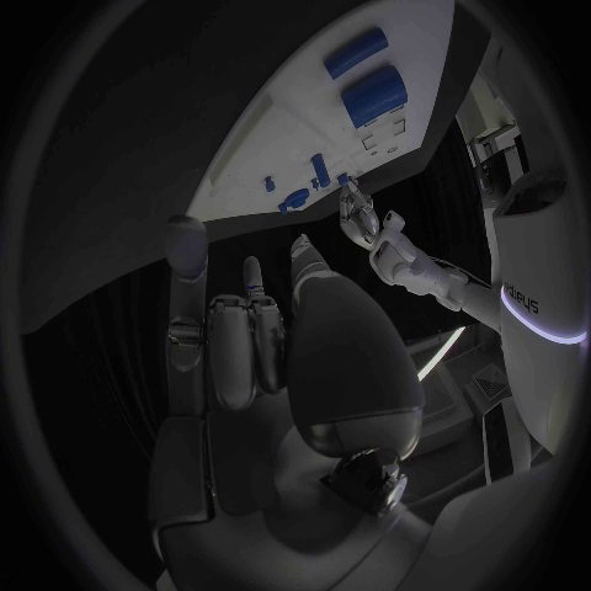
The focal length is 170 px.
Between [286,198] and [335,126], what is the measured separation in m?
0.205

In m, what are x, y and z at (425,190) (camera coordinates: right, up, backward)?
(1.143, 0.715, -1.034)

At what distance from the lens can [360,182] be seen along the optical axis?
0.465m

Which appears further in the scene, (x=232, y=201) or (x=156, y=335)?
(x=156, y=335)

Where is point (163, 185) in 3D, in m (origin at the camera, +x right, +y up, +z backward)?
(-0.147, 0.100, -0.139)

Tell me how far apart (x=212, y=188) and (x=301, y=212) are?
1.373 feet

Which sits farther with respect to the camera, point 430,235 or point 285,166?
point 430,235

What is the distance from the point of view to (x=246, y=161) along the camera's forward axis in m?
0.155

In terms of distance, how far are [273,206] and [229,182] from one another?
0.686 ft

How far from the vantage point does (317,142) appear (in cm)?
17.0

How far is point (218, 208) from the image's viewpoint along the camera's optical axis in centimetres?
25.3

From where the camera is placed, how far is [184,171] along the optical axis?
14.3cm

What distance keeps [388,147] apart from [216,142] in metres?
0.304

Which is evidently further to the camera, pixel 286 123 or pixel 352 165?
pixel 352 165

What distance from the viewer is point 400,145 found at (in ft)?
0.798

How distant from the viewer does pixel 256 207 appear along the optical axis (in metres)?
0.334

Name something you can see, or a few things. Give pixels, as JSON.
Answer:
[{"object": "large blue cylinder", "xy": [373, 94]}]

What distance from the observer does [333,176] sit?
1.050 feet
